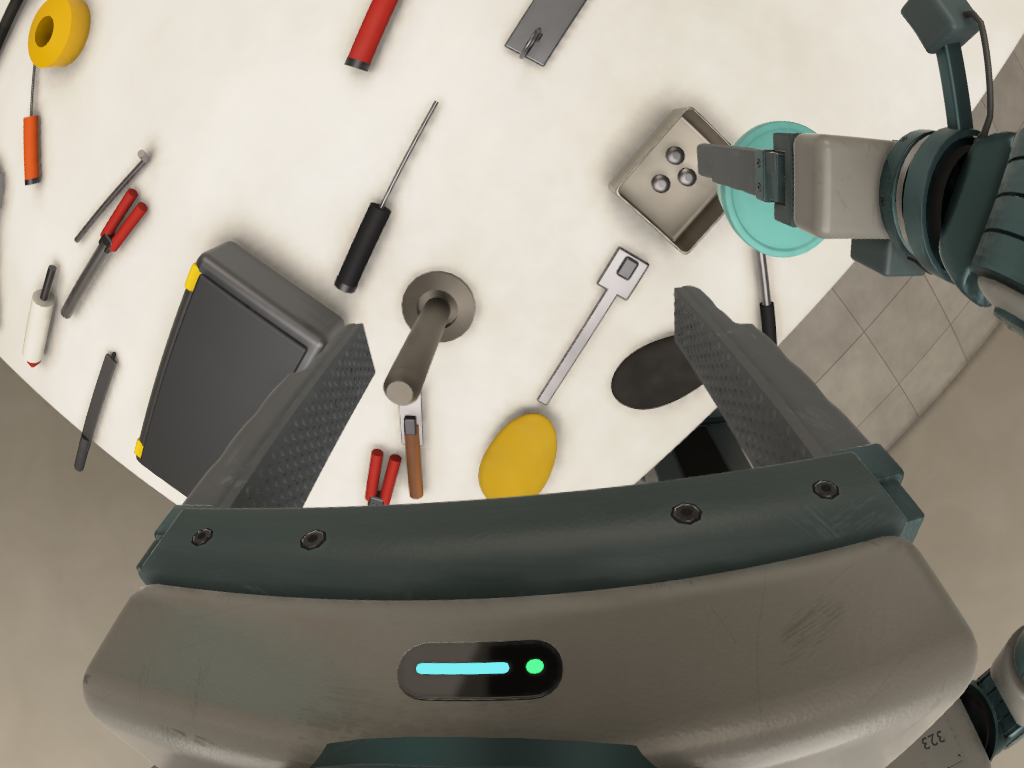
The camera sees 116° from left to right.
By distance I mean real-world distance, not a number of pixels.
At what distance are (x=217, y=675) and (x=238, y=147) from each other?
0.71 m

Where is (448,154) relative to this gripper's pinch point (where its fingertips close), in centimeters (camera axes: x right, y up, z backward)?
(-8.1, 26.1, -37.3)

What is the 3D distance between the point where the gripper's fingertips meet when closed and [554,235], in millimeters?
454

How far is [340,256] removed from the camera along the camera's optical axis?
0.64 metres

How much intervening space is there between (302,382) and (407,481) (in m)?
0.69

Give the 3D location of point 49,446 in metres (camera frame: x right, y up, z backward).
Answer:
(-1.947, -0.263, -1.499)

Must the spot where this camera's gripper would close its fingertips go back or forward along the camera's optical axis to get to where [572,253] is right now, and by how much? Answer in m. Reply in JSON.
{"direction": "forward", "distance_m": 0.430}

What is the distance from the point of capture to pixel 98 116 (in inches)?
20.60

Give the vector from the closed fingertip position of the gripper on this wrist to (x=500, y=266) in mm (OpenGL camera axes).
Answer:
(-18, 130, -440)

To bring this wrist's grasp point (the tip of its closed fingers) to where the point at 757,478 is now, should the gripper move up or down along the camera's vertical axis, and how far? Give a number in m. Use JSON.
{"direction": "down", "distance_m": 0.037}

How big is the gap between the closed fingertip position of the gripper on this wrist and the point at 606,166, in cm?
46.3

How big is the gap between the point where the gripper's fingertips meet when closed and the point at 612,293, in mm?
474

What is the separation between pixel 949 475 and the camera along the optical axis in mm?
1330

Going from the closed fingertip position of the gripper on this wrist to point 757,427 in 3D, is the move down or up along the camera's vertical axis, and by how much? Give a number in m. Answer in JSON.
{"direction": "down", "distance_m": 0.034}

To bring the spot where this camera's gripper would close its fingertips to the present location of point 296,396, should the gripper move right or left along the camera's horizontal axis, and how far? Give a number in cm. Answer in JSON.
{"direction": "left", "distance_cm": 7.1}

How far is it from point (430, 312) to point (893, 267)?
19.50 inches

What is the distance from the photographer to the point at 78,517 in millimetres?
1429

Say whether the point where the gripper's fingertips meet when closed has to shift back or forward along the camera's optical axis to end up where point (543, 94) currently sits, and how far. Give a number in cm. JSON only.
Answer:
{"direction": "forward", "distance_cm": 33.5}

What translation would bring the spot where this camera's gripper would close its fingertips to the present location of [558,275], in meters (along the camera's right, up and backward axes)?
(0.058, 0.119, -0.444)

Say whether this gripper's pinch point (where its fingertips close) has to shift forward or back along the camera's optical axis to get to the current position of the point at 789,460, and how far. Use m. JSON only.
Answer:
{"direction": "back", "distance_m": 0.103}
